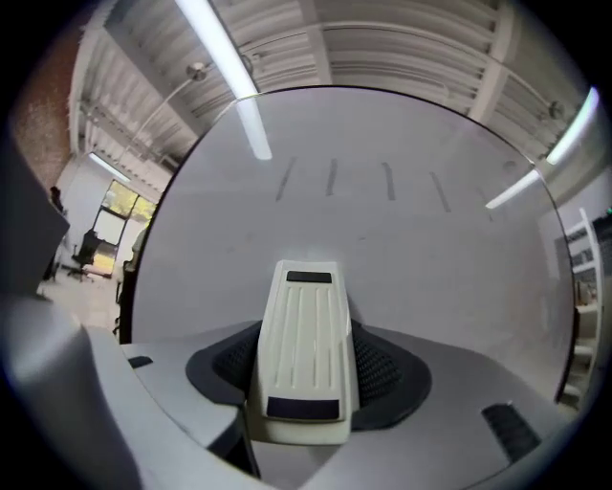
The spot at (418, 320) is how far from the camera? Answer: 10.4 cm
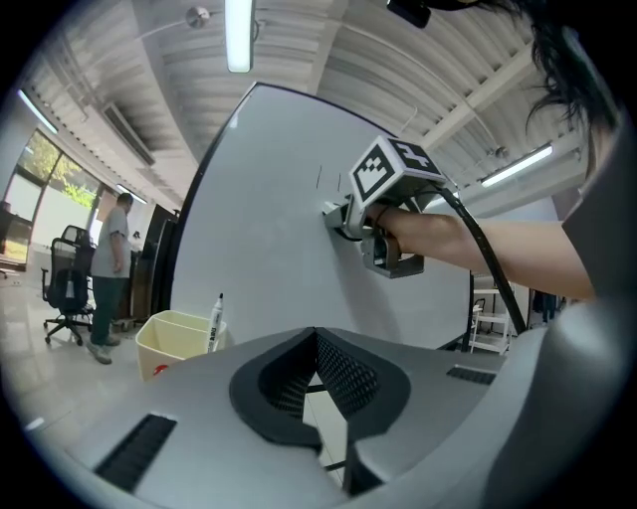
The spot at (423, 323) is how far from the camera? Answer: 42.1 cm
